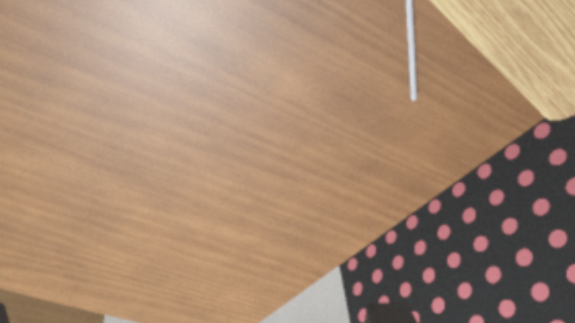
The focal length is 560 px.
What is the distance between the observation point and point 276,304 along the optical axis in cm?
69.1

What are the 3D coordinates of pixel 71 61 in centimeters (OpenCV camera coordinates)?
(-15.9, -7.3, 39.0)

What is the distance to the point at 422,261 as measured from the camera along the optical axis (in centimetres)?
88.0

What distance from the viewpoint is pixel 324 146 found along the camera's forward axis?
19.17 inches

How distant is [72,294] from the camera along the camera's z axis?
0.635 metres

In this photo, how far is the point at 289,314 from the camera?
7.742 feet

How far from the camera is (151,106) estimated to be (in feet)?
1.417

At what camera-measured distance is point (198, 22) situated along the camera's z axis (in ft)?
1.243

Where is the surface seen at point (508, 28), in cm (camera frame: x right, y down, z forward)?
(15.4, -9.5, 41.2)

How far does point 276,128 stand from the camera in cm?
46.5

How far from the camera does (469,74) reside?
44.3 centimetres
